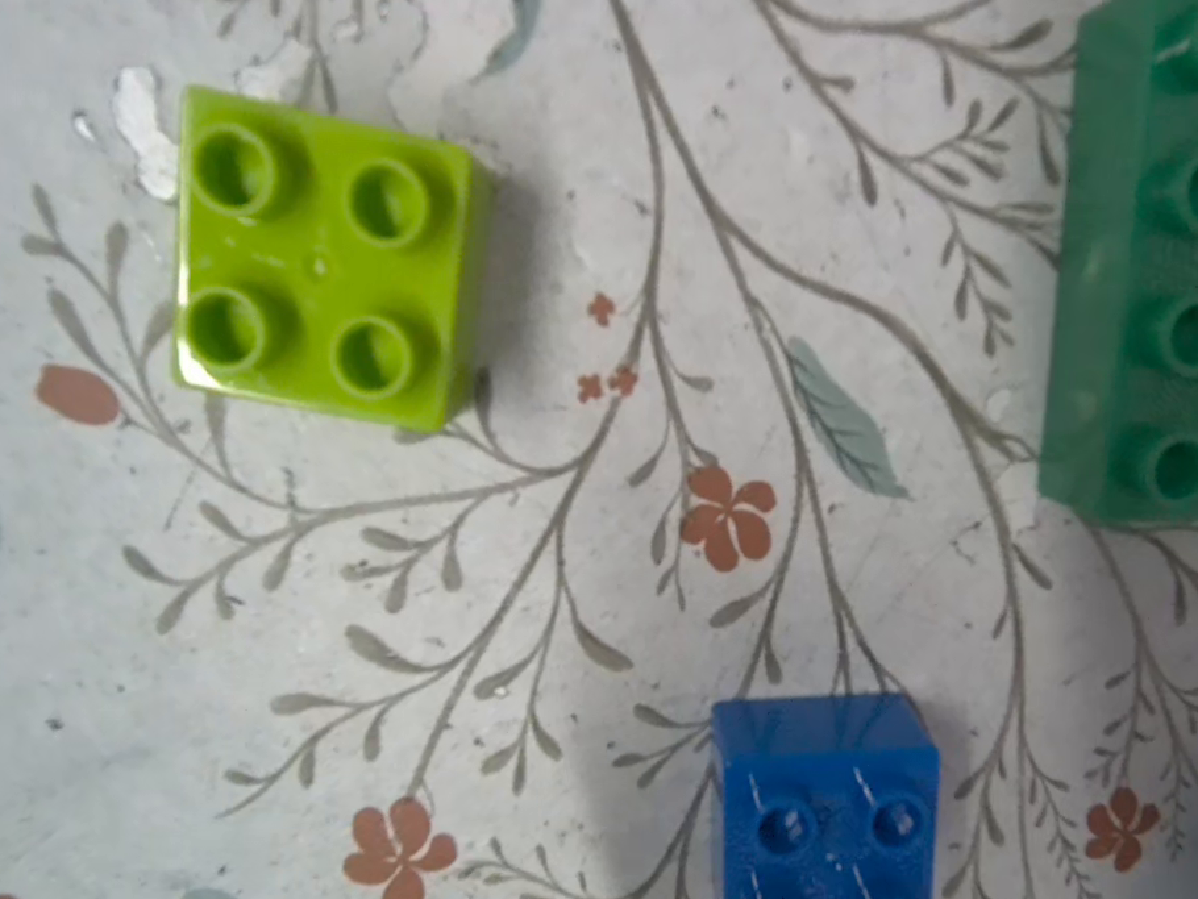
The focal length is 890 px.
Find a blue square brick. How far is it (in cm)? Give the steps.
Pixel: (828, 762)
Endpoints: (722, 834), (935, 825)
Apparent span = sqrt((935 - 722)^2 + (834 - 825)^2) = 213 px
Actual span: about 3.0 cm
Distance from the camera = focal length * actual span / apparent span = 890 * 3.0 / 213 = 12.5 cm
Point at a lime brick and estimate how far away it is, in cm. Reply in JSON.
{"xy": [328, 225], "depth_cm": 10.3}
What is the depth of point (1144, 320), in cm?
11.5
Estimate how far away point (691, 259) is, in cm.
12.7
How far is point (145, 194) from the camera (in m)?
0.118
